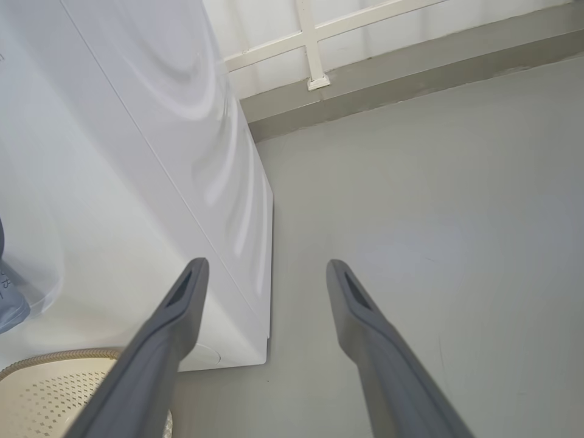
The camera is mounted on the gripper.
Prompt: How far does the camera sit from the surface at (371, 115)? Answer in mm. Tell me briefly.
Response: The range from the camera to the surface at (371, 115) is 900 mm.

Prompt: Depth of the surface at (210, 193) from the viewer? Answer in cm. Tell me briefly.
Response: Seen from the camera, the surface at (210, 193) lies at a depth of 34.5 cm.

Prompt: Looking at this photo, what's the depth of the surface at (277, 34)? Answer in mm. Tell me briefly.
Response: The estimated depth of the surface at (277, 34) from the camera is 834 mm.

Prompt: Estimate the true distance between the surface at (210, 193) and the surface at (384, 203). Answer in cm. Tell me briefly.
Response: The estimated distance from the surface at (384, 203) to the surface at (210, 193) is 38.7 cm.

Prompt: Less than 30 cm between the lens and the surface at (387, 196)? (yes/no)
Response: No

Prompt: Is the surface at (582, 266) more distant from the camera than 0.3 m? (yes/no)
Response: Yes

